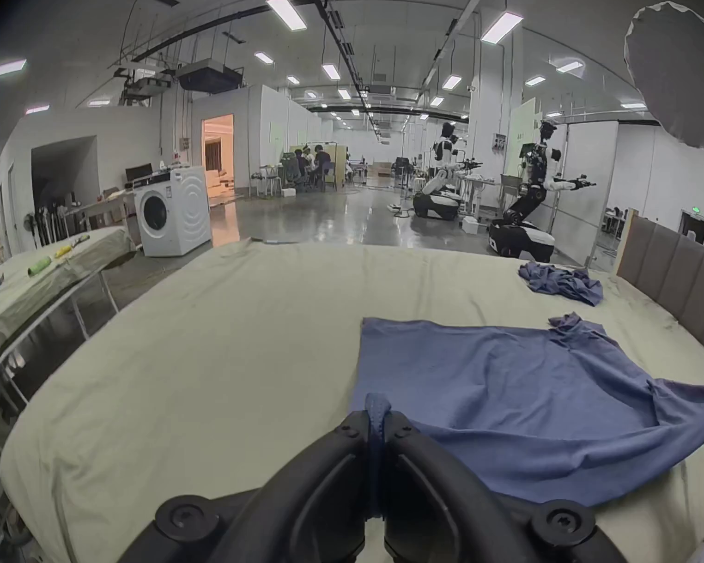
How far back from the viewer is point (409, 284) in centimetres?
70.0

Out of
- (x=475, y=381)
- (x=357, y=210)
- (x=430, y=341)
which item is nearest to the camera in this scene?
(x=475, y=381)

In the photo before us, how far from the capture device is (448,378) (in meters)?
0.359

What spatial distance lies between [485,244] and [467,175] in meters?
1.317

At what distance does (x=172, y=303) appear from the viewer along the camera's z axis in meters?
0.590

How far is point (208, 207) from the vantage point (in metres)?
2.593

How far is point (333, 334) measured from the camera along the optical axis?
0.489 meters

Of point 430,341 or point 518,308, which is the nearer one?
point 430,341

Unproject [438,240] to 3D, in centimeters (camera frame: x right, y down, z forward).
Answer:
(98.8, -47.9, 289.1)

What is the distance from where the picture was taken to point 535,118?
2.575 meters

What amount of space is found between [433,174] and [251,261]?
12.866ft

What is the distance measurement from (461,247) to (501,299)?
2.268m

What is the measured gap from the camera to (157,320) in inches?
20.28

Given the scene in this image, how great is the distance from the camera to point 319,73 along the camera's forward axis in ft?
19.916

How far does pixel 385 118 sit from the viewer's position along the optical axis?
6.700 m

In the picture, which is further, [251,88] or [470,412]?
[251,88]

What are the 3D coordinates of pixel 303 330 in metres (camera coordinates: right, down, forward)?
(-0.095, 0.095, 0.499)

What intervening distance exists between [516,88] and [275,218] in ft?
19.745

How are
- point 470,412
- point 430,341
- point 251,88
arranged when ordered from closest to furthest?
point 470,412 → point 430,341 → point 251,88

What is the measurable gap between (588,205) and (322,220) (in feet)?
11.473

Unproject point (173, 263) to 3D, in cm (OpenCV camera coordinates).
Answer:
(-167.6, -19.5, 212.3)

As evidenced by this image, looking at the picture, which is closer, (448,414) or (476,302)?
(448,414)

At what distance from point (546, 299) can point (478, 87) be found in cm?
638.6
